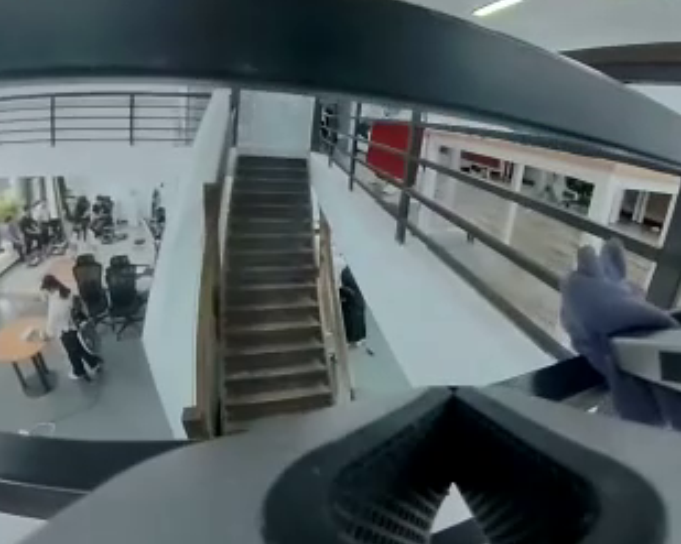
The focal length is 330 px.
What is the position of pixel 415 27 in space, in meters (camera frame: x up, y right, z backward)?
(0.124, 0.031, -0.140)

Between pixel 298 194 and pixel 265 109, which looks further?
pixel 265 109

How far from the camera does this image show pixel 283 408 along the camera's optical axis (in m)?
3.85

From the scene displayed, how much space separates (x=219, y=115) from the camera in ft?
14.63

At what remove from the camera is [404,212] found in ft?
5.87

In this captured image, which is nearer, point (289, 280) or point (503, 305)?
point (503, 305)

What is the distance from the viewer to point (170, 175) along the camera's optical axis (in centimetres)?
564.1

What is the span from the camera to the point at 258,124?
7.03 meters

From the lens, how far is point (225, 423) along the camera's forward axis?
143.93 inches

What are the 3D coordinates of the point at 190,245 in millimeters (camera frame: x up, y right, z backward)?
(230, -1479, -3366)

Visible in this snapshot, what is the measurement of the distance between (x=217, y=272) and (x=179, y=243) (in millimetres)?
1411

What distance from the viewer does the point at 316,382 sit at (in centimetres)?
404.6

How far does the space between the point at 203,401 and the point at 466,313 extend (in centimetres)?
275.9

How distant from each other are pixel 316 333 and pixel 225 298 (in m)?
1.22

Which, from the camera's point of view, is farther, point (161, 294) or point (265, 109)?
point (265, 109)

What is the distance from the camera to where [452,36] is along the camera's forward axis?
0.14 meters

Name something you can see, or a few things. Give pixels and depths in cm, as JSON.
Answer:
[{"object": "staircase", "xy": [265, 294], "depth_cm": 451.9}, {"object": "cloth", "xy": [611, 307], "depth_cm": 17.3}]

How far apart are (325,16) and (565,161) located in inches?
43.41
